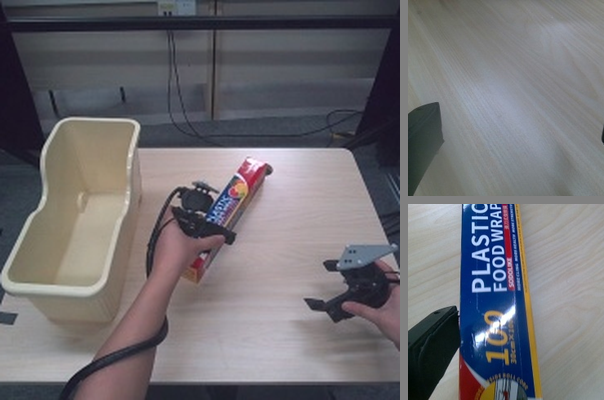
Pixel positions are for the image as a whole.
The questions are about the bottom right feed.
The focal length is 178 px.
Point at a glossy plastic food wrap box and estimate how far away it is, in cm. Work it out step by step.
Position in the image: (495, 298)
Edge pixels: (460, 302), (530, 302)
Size in the image = 530 - 460 = 70 px
Actual size ≈ 4.9 cm
Distance = focal length × actual size / size in the image = 178 × 4.9 / 70 = 12.5 cm
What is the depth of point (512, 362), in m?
0.113
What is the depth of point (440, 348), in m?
0.075
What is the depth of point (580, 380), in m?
0.173
